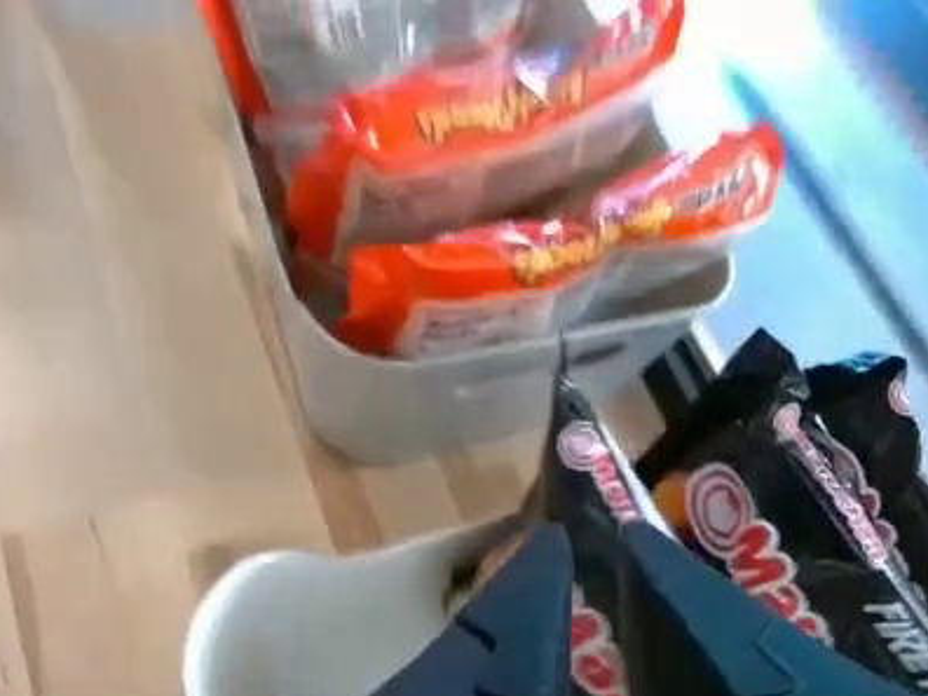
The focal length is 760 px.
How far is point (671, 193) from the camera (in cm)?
20.6
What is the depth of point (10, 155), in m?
0.279
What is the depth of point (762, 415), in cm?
18.0
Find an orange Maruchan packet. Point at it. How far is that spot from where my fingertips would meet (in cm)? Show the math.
Where the fingertips would meet: pixel (602, 555), depth ≈ 10.9 cm
Orange Maruchan packet: pixel (455, 141), depth ≈ 20.1 cm
Ahead = object depth − fingertip depth = 20.1 − 10.9 = 9.2 cm
Right of the fingertips ≈ -3.0 cm
Down from the fingertips ≈ -9.4 cm
Distance = √(ahead² + right² + down²) = √(9.2² + (-3.0)² + (-9.4)²) = 13.5 cm
